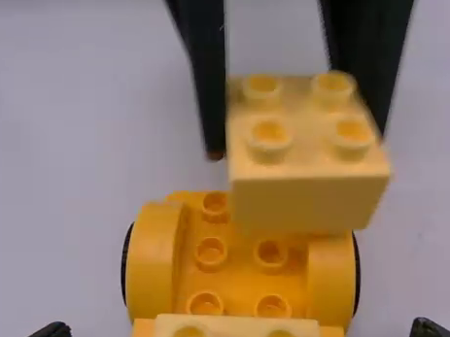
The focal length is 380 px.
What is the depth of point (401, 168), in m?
0.154
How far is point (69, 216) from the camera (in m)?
0.140
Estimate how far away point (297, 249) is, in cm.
10.1
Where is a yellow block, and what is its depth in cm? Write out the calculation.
Pixel: (192, 261)
Endpoints: (128, 252), (355, 263)
Span in the image = √((355 - 128)² + (263 - 252)²) = 227 px
Actual span ≈ 5.4 cm
Depth = focal length × actual span / span in the image = 380 × 5.4 / 227 = 9.0 cm
